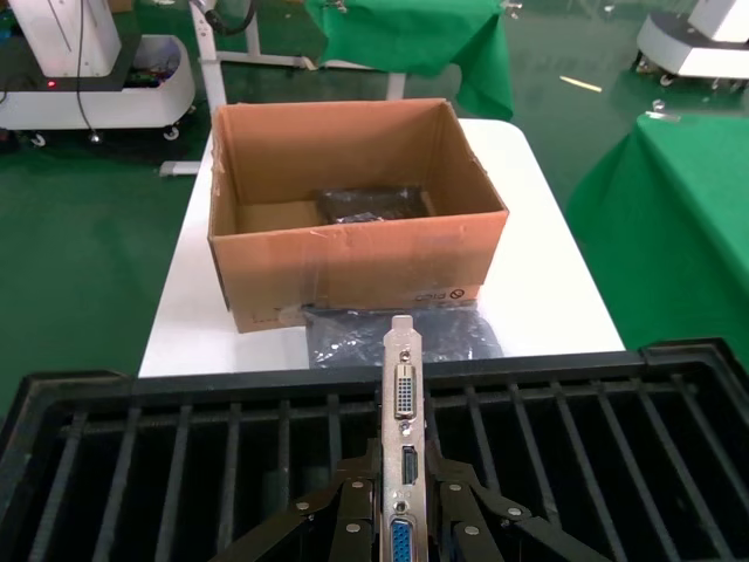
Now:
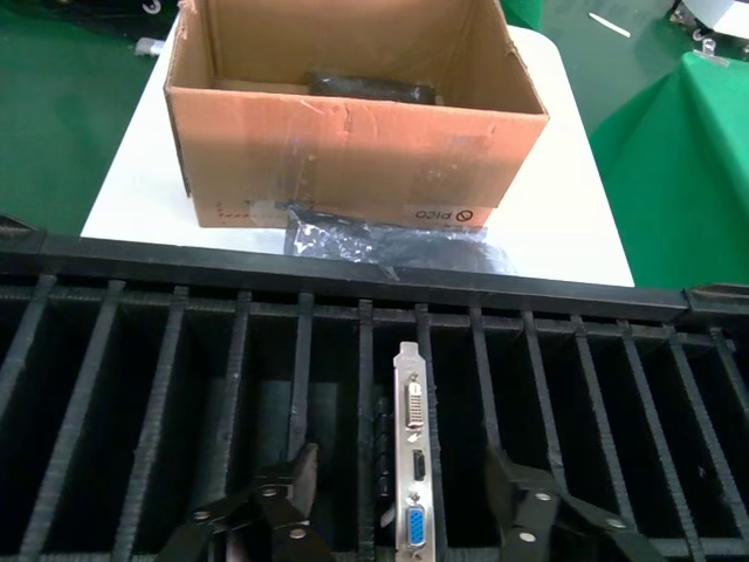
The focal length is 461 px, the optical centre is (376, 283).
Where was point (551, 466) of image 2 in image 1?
[547, 513]
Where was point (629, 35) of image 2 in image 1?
[600, 90]
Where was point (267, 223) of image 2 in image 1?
[293, 322]
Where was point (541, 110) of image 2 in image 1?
[501, 207]
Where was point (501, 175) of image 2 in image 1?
[480, 259]
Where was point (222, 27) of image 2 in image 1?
[239, 167]
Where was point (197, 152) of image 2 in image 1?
[235, 280]
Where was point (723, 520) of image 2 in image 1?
[703, 543]
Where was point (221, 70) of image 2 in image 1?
[242, 199]
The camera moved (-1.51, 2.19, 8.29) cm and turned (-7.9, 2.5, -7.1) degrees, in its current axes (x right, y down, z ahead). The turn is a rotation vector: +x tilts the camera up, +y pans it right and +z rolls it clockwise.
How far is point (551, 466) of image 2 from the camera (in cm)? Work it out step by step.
Match in image 1: (547, 513)
Lens distortion: small
Without the rotation = (547, 513) rotated by (7.9, -2.5, 7.1) degrees = (492, 452)
Shift in x = 492 − 551 = -59 px
Pixels from centre = 492 − 376 = 116 px
Depth = (focal length × move right − pixels from centre × move ahead) ÷ shift = (461 × (-1.51) − 116 × 8.29) ÷ (-59) = (-696.11 − 961.64) ÷ (-59) = -1657.75 ÷ (-59) = 28.1 cm
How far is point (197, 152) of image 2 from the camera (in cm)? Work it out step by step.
Match in image 1: (235, 280)
Lens distortion: small
Without the rotation = (235, 280) rotated by (7.9, -2.5, 7.1) degrees = (216, 196)
Shift in y = 196 − 152 = 44 px
Pixels from centre = 196 − 283 = -87 px
Depth = (focal length × move down − pixels from centre × move ahead) ÷ shift = (461 × 2.19 − (-87) × 8.29) ÷ 44 = (1009.59 − (-721.23)) ÷ 44 = 1730.82 ÷ 44 = 39.3 cm
